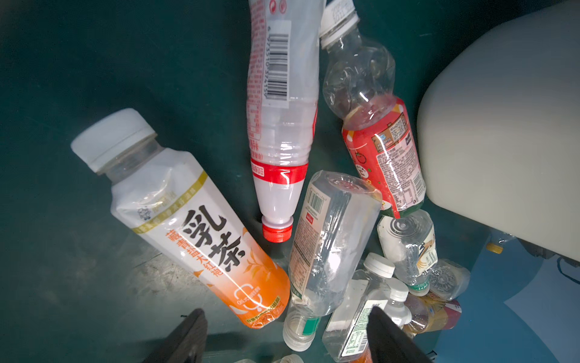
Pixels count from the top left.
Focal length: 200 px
In OpenGL-style texture coordinates with v = 0 at the bottom of the image, which has the greater v, the milky white bottle at [282, 72] or the red cap at [275, 235]?
(a) the red cap
(b) the milky white bottle
b
From the camera's view, is it untrue that the orange-and-white bottle at [170, 203] is not to the left of the red cap at [275, 235]?
(a) no
(b) yes
b
If this photo were flipped vertically, top to bottom, would the orange-and-white bottle at [170, 203] be on the right or left side of the milky white bottle at [282, 72]?
(a) right
(b) left
b
